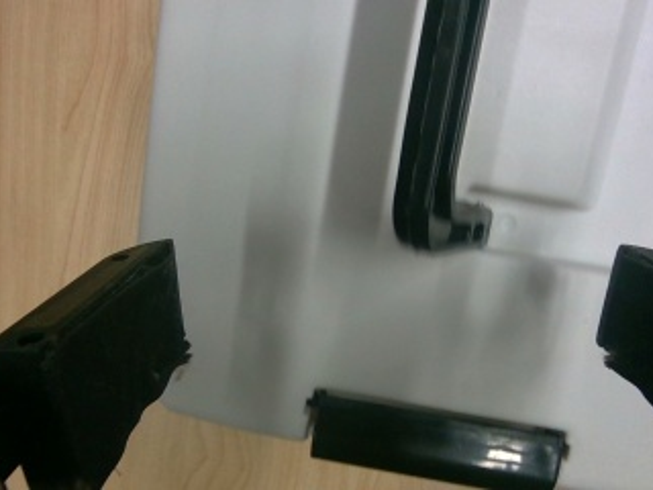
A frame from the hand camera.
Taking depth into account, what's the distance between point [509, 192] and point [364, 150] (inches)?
1.7 in
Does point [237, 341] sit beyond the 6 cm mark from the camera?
yep
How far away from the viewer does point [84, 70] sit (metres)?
0.259 m
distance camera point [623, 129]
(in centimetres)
12.4 cm
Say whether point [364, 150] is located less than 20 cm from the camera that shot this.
yep
